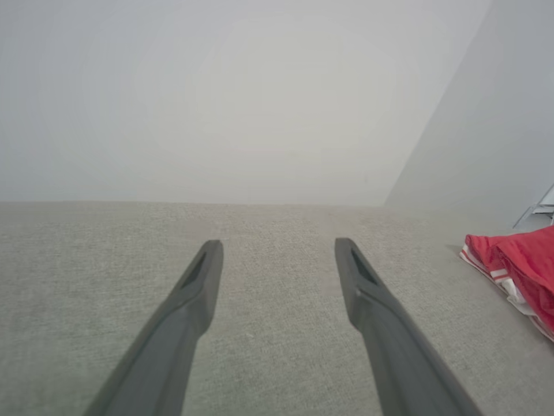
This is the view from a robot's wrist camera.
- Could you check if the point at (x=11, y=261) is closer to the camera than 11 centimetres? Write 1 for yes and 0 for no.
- 0
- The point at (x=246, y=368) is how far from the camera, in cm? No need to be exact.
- Approximately 16 centimetres.
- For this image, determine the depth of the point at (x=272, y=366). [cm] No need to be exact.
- Somewhere near 17 centimetres.
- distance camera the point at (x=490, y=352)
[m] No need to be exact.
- 0.21 metres from the camera.
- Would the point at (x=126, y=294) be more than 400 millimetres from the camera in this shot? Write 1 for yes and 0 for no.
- 0
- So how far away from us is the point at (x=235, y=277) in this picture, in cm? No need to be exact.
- 22 centimetres, roughly.
